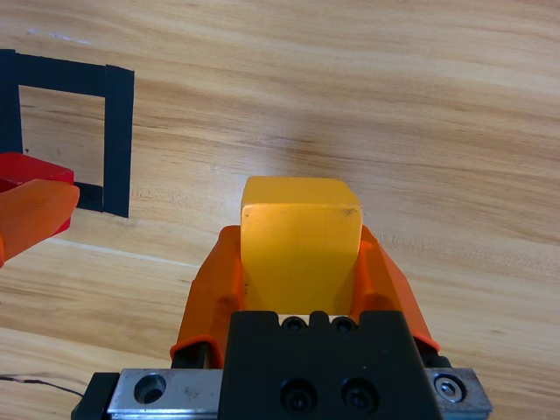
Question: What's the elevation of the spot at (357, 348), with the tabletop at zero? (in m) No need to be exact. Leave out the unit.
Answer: 0.17

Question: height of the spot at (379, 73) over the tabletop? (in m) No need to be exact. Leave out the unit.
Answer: 0.00

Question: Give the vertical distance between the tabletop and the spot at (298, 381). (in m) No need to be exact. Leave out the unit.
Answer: 0.18

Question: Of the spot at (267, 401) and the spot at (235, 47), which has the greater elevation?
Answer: spot at (267, 401)

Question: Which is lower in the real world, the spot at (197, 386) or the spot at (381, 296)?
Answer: spot at (381, 296)

